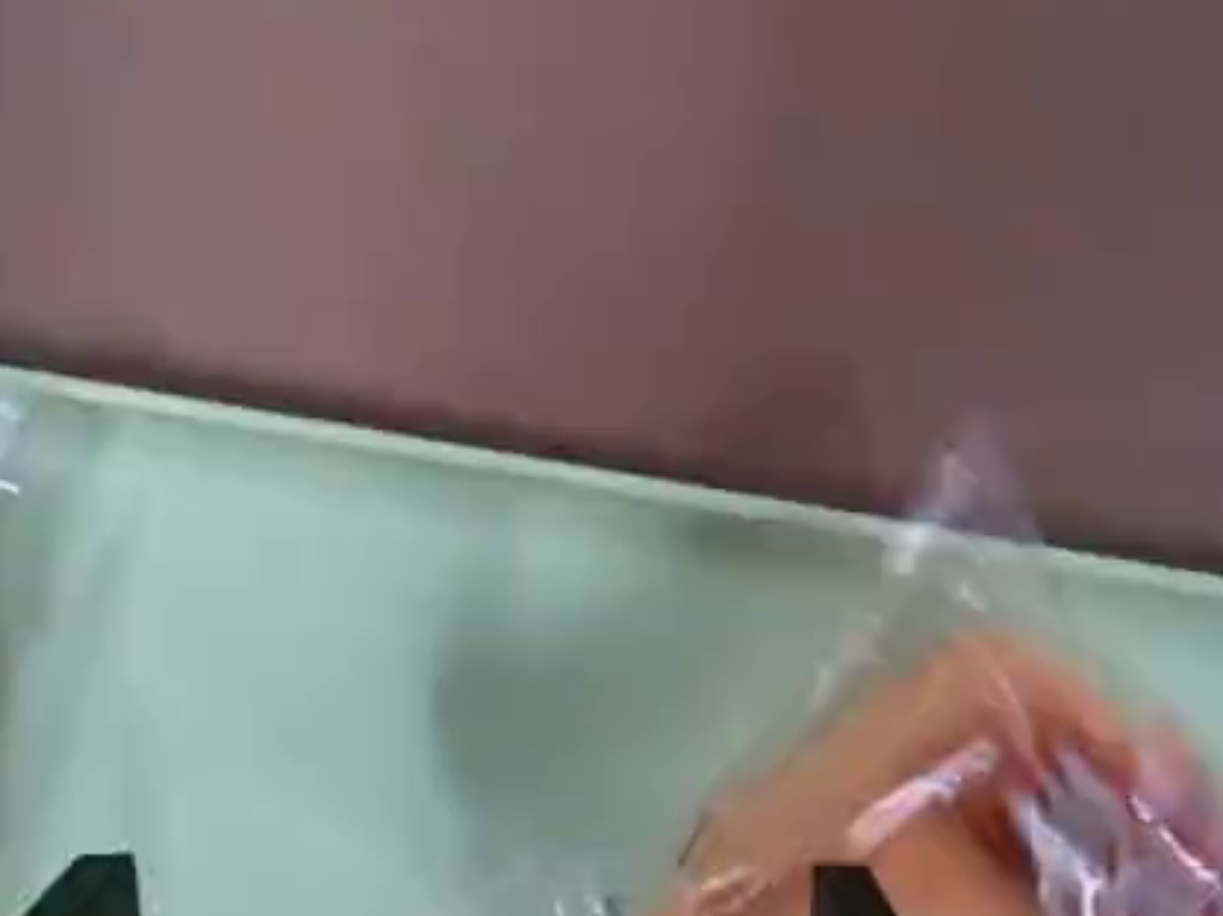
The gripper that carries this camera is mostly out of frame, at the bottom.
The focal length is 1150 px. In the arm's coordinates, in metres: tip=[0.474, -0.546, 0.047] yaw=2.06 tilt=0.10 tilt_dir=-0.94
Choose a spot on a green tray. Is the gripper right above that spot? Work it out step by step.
Green tray: pixel (331, 667)
Where the gripper would land: (522, 759)
Offset right in the image ≈ -0.034 m
Offset up in the image ≈ 0.016 m
Image right, in the arm's axes = (cos(yaw), sin(yaw)) = (cos(2.06), sin(2.06)) = (-0.470, 0.883)
Image up, in the arm's axes = (-sin(yaw), cos(yaw)) = (-0.883, -0.470)
Move = offset right * image right + offset up * image up = -0.034 * (-0.470, 0.883) + 0.016 * (-0.883, -0.470) = (0.002, -0.038) m
Target = tip + move = (0.474, -0.546) + (0.002, -0.038) = (0.476, -0.584) m
Length of the move = sqrt(0.002^2 + (-0.038)^2) = 0.038 m
Lined up (within 0.02 m)? 0.038 >= 0.02, so no
